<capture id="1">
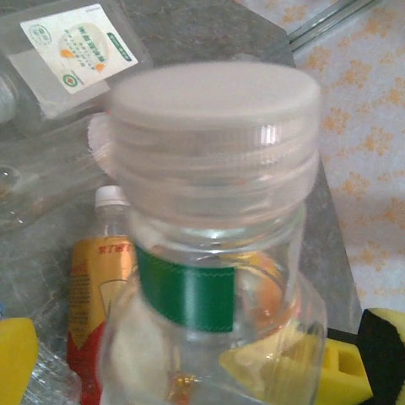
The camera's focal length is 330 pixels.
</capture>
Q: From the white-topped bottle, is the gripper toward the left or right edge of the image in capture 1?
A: Right.
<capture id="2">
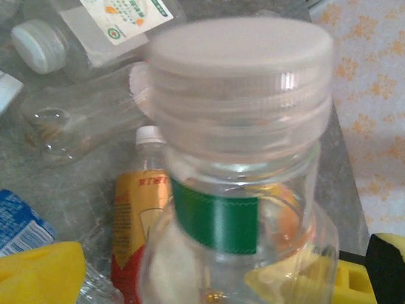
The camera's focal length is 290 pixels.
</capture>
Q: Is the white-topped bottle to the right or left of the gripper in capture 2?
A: Left.
